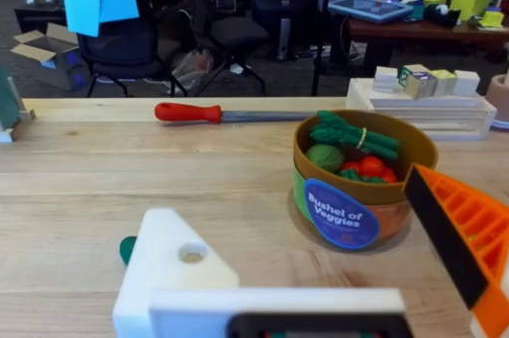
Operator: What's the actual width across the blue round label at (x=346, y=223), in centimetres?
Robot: A gripper closing on the blue round label at (x=346, y=223) needs an opening of about 8.2 centimetres.
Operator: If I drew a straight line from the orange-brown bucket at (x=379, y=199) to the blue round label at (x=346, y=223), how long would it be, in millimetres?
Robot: The vector from the orange-brown bucket at (x=379, y=199) to the blue round label at (x=346, y=223) has a length of 44 millimetres.
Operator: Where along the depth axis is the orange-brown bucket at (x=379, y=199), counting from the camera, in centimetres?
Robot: Along the camera's viewing axis, the orange-brown bucket at (x=379, y=199) is 31.4 centimetres out.
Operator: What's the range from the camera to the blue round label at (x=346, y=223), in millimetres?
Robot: From the viewpoint of this photo, the blue round label at (x=346, y=223) is 342 millimetres away.
